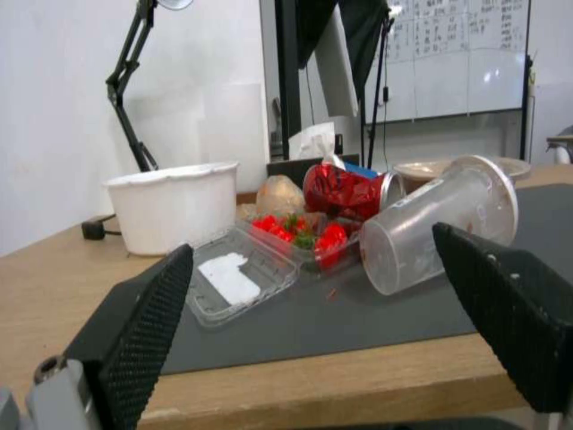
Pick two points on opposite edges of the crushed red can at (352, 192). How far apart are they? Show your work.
Physical size: about 6.3 cm
Opposite edges: (349, 218), (356, 172)
Apparent size = sqrt((356 - 349)^2 + (218 - 172)^2) = 47 px
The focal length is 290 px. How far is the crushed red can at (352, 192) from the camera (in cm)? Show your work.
Distance = focal length * physical size / apparent size = 290 * 6.3 / 47 = 38.9 cm
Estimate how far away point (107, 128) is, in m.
0.758
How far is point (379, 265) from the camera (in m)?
0.275
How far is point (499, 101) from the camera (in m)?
2.609
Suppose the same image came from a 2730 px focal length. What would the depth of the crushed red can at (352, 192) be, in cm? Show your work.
Distance = focal length * physical size / apparent size = 2730 * 6.3 / 47 = 365.9 cm
